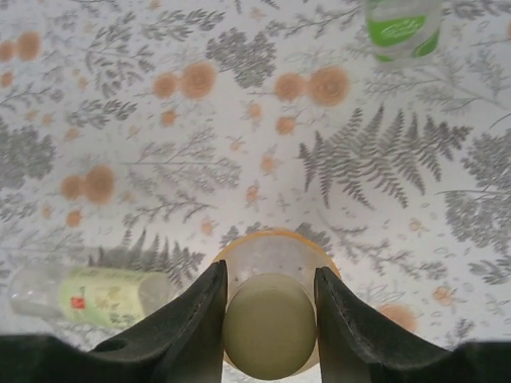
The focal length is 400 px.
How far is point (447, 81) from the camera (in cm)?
35.8
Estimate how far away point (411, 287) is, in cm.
36.4
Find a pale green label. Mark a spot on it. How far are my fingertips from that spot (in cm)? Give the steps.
Where the fingertips would meet: at (272, 273), depth ~ 14.9 cm
Pale green label: at (96, 296), depth ~ 40.4 cm
Forward = object depth - fingertip depth = 40.4 - 14.9 = 25.5 cm
Right of the fingertips ~ -18.2 cm
Down from the fingertips ~ 5.7 cm
Straight-line distance = sqrt(forward**2 + right**2 + down**2) = sqrt(25.5**2 + (-18.2)**2 + 5.7**2) = 31.8 cm
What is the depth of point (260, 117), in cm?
41.4
